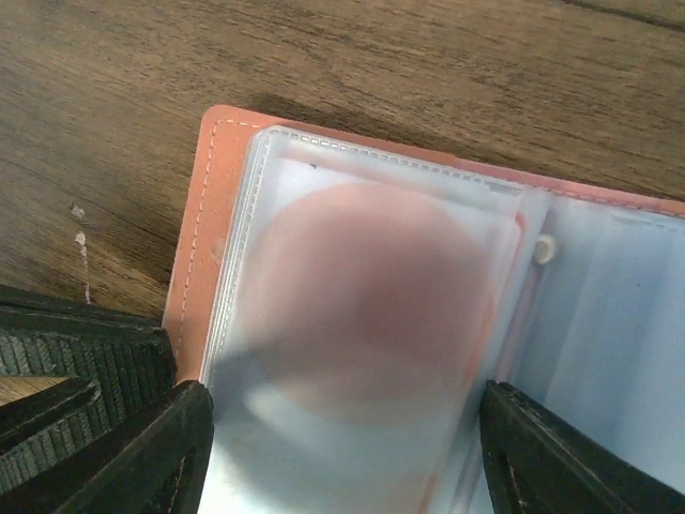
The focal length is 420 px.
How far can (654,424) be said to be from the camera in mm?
88

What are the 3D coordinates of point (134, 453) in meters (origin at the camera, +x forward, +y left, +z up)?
(0.064, 0.032, -0.030)

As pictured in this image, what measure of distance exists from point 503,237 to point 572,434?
0.041 m

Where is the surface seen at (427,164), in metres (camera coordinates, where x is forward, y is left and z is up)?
(0.095, -0.020, 0.021)

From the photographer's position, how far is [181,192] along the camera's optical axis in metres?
0.116

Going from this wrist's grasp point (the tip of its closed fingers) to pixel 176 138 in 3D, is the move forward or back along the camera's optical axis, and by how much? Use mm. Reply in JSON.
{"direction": "forward", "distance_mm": 20}

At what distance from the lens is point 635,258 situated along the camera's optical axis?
0.288ft

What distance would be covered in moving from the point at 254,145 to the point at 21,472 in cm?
8.6

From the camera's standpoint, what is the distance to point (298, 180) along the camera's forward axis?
10.2 centimetres

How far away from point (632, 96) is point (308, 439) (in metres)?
0.107

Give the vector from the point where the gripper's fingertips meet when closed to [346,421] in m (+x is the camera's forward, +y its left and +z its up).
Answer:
(0.006, 0.000, -0.005)

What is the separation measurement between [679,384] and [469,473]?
0.048 metres

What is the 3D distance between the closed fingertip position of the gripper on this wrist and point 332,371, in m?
0.010

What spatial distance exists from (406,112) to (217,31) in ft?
0.182

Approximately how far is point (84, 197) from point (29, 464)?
0.243 feet

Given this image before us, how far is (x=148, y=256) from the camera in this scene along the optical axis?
12.1 centimetres

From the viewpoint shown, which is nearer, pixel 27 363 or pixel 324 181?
pixel 27 363

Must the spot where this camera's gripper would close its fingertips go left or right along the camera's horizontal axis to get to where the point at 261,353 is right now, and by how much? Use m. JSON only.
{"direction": "left", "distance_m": 0.021}

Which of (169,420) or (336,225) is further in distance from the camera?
(336,225)

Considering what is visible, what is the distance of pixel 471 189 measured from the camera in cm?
9.2

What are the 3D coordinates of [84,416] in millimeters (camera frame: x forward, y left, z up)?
(88, 54, -34)

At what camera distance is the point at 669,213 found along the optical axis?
0.087 metres

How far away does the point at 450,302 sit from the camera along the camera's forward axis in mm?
94

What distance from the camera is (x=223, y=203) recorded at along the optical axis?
11.2 centimetres
